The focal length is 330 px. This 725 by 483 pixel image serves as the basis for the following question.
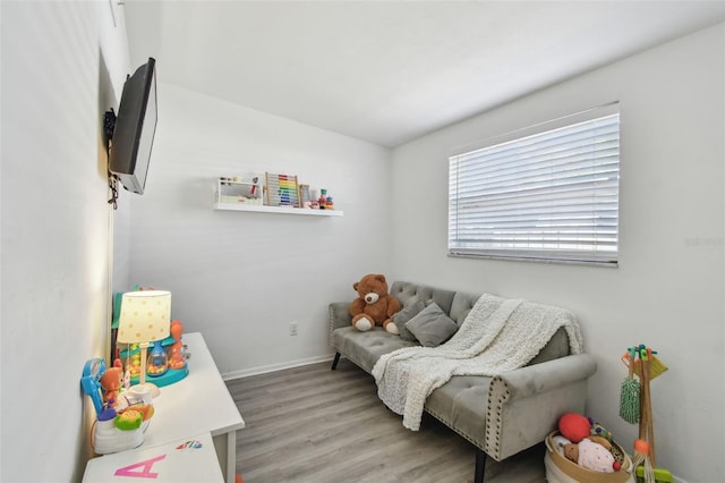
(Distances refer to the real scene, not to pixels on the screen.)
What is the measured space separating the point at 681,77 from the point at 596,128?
0.44 m

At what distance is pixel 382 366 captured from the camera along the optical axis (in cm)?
239

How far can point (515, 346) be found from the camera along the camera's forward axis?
227cm

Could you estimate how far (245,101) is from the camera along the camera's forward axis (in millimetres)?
2904

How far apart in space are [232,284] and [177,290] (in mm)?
435

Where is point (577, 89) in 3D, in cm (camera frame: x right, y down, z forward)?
(145, -103, 225)

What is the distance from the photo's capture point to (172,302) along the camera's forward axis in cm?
273

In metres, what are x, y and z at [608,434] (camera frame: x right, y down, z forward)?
(1.37, 1.07, 1.85)

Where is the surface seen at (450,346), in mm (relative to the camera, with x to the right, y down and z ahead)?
(677, 808, 2570)

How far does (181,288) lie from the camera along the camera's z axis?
9.05ft

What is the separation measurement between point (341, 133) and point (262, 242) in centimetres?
143

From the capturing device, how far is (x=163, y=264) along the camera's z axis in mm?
2686

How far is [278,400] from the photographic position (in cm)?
260

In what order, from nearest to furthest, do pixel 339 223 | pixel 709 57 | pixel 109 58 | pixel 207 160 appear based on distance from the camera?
pixel 109 58
pixel 709 57
pixel 207 160
pixel 339 223

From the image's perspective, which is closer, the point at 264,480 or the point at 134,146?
the point at 134,146

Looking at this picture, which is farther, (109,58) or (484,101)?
(484,101)

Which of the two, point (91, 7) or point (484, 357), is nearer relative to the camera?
point (91, 7)

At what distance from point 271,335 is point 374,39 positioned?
2.59 meters

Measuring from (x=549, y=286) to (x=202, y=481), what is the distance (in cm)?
232

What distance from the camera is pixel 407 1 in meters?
1.65

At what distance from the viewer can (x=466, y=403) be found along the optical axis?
1838 millimetres

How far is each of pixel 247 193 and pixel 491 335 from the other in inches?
91.0

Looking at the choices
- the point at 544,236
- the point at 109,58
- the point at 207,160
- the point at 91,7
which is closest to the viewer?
the point at 91,7
